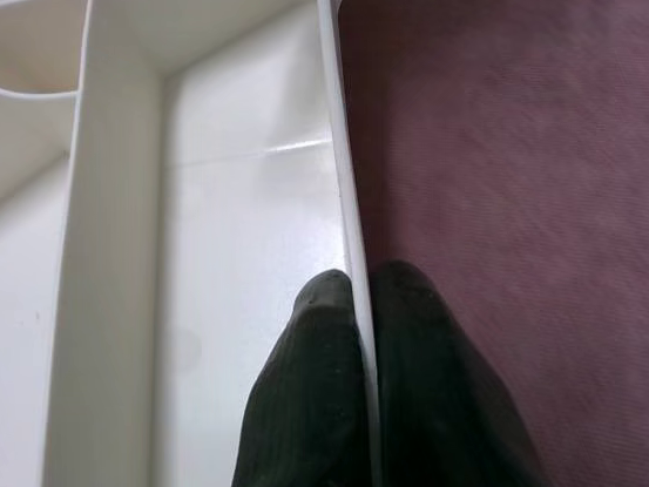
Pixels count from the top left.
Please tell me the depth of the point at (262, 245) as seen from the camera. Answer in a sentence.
In this image, the depth of the point at (262, 245) is roughly 15.3 cm.
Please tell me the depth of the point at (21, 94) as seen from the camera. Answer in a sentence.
In this image, the depth of the point at (21, 94) is roughly 15.6 cm.
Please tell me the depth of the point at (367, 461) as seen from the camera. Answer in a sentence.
In this image, the depth of the point at (367, 461) is roughly 6.1 cm.
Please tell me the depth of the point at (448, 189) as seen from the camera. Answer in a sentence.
In this image, the depth of the point at (448, 189) is roughly 15.7 cm.
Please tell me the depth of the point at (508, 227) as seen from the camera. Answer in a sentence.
In this image, the depth of the point at (508, 227) is roughly 14.8 cm.
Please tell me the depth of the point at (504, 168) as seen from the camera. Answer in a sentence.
In this image, the depth of the point at (504, 168) is roughly 15.6 cm.
